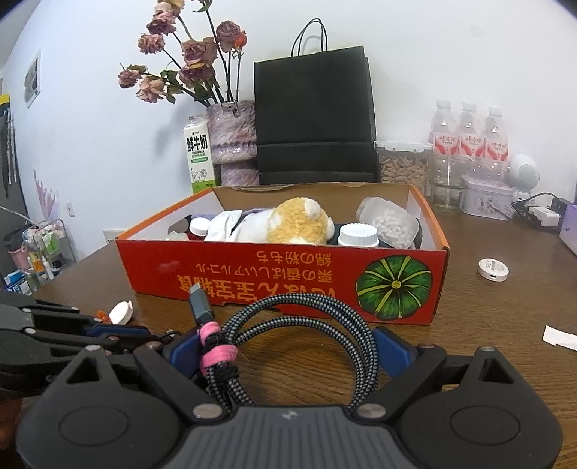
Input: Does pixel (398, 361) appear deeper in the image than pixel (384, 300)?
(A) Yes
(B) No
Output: B
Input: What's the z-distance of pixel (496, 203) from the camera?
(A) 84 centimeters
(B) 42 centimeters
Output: B
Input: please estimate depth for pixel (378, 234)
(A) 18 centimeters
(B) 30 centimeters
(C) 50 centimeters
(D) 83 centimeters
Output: B
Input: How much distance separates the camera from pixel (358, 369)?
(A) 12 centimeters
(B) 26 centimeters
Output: A
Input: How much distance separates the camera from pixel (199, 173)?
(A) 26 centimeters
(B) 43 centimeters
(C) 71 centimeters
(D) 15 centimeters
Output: C
